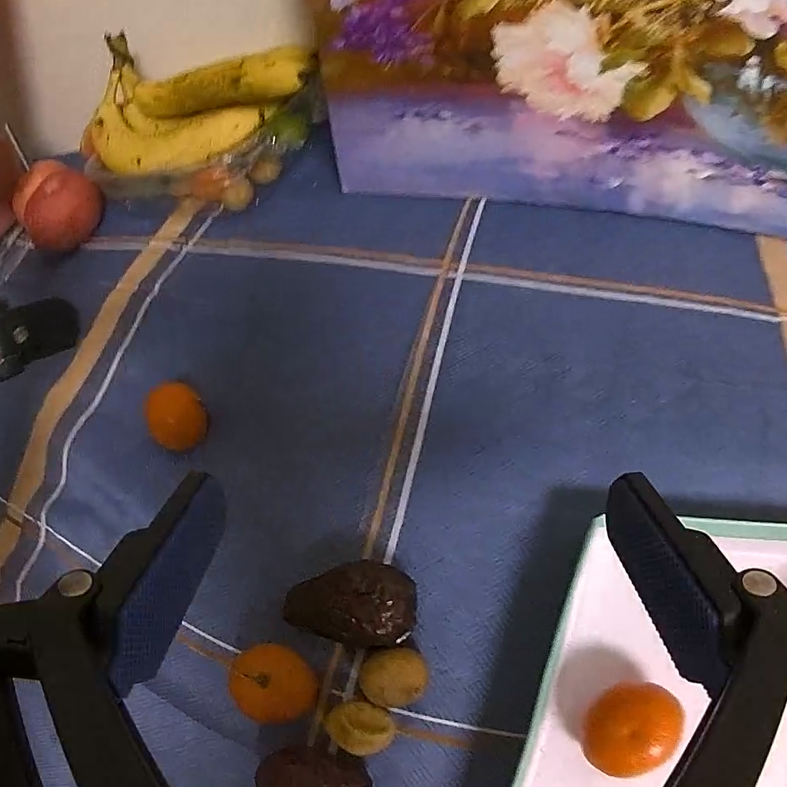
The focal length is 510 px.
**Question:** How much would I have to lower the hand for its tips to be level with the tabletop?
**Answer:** 8.7 centimetres.

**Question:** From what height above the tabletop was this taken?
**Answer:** 21.3 centimetres.

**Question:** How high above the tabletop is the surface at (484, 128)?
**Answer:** 4.7 centimetres.

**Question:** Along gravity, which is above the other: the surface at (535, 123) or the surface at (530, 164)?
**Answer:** The surface at (535, 123).

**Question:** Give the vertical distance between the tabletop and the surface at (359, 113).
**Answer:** 5.6 centimetres.

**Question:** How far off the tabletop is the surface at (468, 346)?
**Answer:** 0.0 centimetres.

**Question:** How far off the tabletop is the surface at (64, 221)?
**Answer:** 3.1 centimetres.

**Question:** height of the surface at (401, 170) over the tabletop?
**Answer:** 1.6 centimetres.

